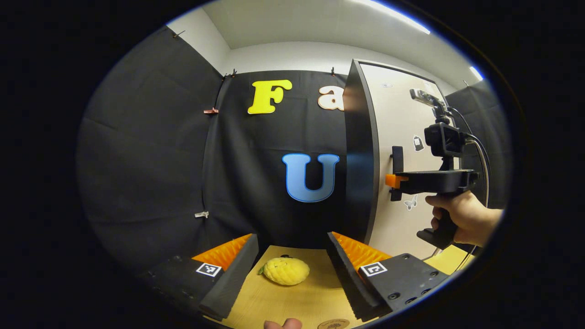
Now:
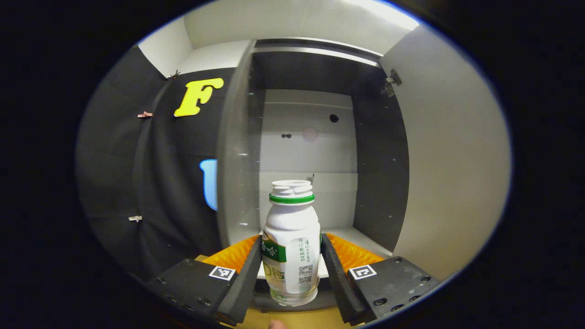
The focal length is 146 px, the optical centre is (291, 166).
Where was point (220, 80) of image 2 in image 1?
[288, 82]
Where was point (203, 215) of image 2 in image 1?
[286, 206]
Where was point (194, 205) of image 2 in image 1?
[274, 197]
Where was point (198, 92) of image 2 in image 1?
[269, 92]
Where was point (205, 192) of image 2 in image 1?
[287, 184]
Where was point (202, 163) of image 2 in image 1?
[284, 157]
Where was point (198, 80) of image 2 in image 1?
[264, 80]
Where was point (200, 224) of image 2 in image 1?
[278, 213]
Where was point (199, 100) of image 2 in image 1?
[272, 100]
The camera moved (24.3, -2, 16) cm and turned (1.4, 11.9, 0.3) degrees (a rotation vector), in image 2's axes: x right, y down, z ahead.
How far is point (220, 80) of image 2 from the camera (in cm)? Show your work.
Match in image 1: (288, 82)
Lens distortion: too large to triangulate
Depth ~ 70.0 cm
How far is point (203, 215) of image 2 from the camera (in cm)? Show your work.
Match in image 1: (286, 206)
Lens distortion: too large to triangulate
Depth ~ 61.6 cm
